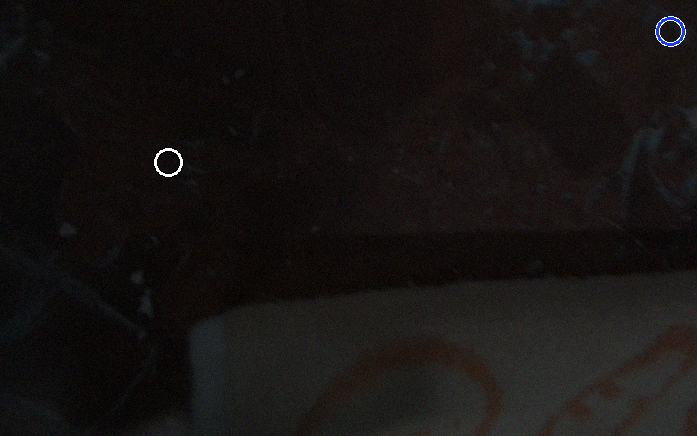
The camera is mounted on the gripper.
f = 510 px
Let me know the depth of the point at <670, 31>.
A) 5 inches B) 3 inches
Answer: A
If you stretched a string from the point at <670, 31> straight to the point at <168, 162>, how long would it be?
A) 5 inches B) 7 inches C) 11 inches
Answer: A
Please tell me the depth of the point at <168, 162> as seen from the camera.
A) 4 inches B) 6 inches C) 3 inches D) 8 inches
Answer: A
